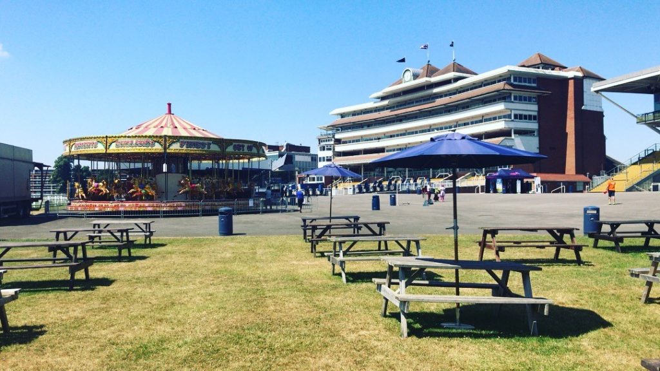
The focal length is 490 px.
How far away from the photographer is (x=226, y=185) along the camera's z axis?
104 ft

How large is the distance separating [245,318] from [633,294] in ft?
19.6

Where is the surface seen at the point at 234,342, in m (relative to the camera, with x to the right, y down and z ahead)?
(-1.09, 1.79, 5.55)

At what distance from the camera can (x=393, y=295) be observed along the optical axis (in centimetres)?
598

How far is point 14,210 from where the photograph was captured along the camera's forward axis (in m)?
26.9

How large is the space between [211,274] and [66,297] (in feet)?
8.70

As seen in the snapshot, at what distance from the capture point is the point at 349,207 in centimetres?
3688

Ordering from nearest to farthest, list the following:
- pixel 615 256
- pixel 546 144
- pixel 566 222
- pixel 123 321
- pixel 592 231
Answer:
pixel 123 321
pixel 615 256
pixel 592 231
pixel 566 222
pixel 546 144

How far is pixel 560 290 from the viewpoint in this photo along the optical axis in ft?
26.3

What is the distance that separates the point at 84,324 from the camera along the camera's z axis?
6.31 metres

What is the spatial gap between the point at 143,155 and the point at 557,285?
29.6 m

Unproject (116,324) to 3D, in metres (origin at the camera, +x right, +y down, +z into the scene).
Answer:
(-2.76, 1.81, 6.30)

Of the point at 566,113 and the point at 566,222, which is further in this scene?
the point at 566,113

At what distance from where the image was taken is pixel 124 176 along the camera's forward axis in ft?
151

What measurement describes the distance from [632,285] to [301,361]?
6.31m

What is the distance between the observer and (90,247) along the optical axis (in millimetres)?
14430

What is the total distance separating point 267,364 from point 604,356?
137 inches

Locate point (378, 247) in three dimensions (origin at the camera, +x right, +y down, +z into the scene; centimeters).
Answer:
(118, 151, 1183)

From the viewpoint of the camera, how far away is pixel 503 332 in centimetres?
588

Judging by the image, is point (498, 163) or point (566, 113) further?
point (566, 113)

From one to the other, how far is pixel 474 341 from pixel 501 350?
1.17 ft

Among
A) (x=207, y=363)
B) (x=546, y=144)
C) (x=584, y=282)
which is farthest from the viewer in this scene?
(x=546, y=144)

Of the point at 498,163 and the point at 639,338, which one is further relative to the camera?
the point at 498,163
